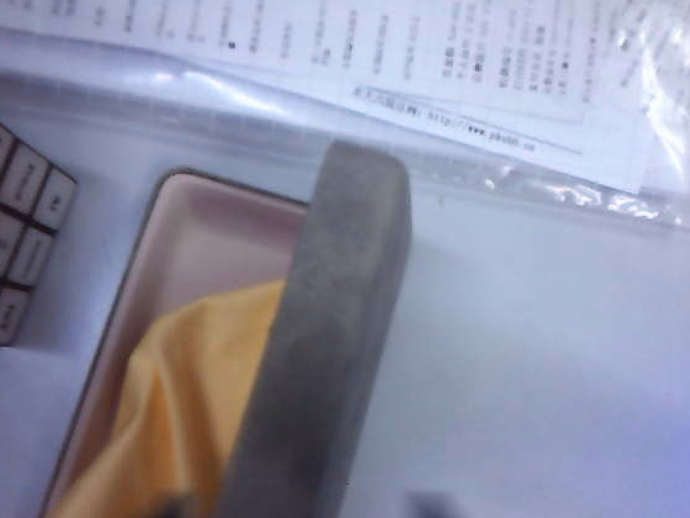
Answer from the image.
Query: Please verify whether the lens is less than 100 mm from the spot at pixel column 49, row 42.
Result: no
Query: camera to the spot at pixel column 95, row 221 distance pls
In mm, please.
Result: approx. 187 mm
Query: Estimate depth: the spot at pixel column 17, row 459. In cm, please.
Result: approx. 17.4 cm
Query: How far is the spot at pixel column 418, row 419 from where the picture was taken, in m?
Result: approx. 0.184 m
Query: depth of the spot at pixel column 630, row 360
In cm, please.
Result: approx. 18.9 cm
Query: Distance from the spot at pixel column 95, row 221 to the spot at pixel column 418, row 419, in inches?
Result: approx. 4.9 in
